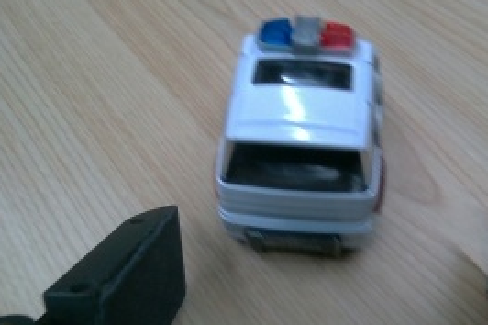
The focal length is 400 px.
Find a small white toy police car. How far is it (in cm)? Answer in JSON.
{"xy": [301, 144], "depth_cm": 8.1}
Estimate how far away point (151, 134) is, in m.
0.127
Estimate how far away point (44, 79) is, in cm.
13.8
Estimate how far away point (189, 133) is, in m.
0.127
